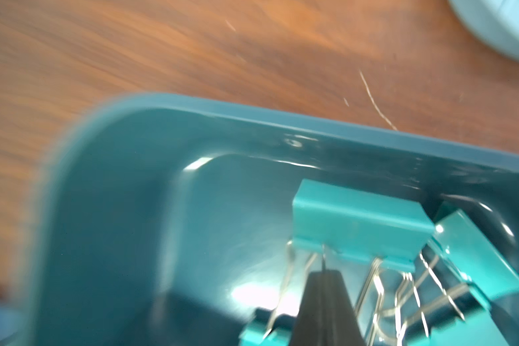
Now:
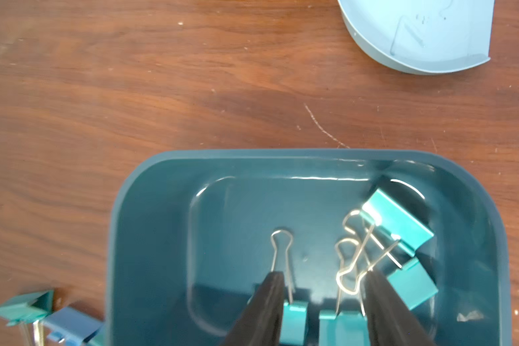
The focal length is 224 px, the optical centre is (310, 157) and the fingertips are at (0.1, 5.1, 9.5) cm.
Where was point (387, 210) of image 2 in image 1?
[462, 240]
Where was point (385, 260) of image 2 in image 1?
[442, 304]
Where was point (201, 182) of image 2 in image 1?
[196, 153]
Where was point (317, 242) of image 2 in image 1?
[349, 263]
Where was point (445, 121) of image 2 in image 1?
out of view
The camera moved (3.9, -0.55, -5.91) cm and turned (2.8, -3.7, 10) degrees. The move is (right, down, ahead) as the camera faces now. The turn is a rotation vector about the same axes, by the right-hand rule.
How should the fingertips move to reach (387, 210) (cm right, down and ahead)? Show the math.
Same point in image 1: (462, 240)
Lens distortion: small
With the camera's turn undone = (462, 240) rotated by (-2.8, 3.7, -10) degrees = (501, 226)
Disparity in x = 501 − 387 = 114 px
Pixels from centre = 501 − 310 = 191 px
Depth = (focal length × move right − pixels from centre × move ahead) / disparity = (224 × 3.9 − 191 × (-5.91)) / 114 = (873.6 − (-1128.81)) / 114 = 2002.41 / 114 = 17.6 cm
Right of the camera ≈ 6.0 cm
Down from the camera ≈ 3.9 cm
From the fingertips = (right, down, depth) − fingertips = (6.0, 3.9, 17.6) − (0.1, 5.1, 9.5) = (5.9, -1.2, 8.1) cm
Between the fingers? no
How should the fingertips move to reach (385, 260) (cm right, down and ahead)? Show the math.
Same point in image 1: (442, 304)
Lens distortion: small
With the camera's turn undone = (442, 304) rotated by (-2.8, 3.7, -10) degrees = (494, 299)
Disparity in x = 494 − 385 = 109 px
Pixels from centre = 494 − 310 = 184 px
Depth = (focal length × move right − pixels from centre × move ahead) / disparity = (224 × 3.9 − 184 × (-5.91)) / 109 = (873.6 − (-1087.44)) / 109 = 1961.04 / 109 = 18.0 cm
Right of the camera ≈ 6.0 cm
Down from the camera ≈ 7.8 cm
From the fingertips = (right, down, depth) − fingertips = (6.0, 7.8, 18.0) − (0.1, 5.1, 9.5) = (5.9, 2.7, 8.5) cm
Between the fingers? no
